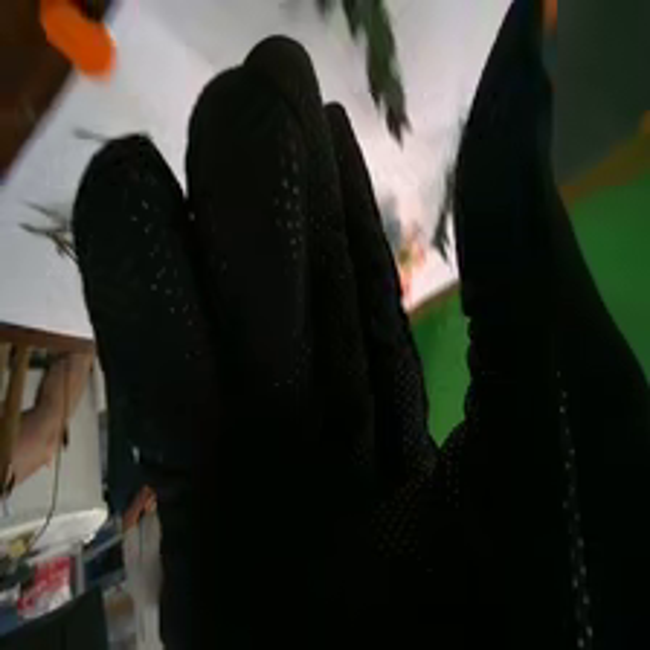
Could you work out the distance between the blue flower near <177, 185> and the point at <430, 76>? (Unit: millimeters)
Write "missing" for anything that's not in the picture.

missing

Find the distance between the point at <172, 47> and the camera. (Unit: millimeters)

About 130 mm.

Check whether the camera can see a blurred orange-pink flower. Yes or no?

Yes.

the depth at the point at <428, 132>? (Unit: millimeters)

About 221 mm.

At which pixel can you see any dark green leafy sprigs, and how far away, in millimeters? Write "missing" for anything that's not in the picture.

<381, 65>, 169 mm

